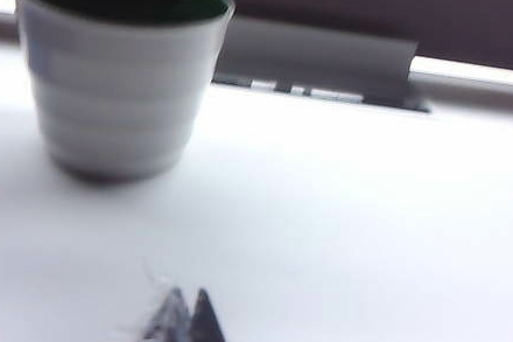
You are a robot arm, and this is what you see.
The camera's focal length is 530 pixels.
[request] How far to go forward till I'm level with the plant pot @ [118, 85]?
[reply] Approximately 243 millimetres.
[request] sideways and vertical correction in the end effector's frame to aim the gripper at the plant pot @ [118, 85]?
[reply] Move 72 millimetres left and 82 millimetres down.
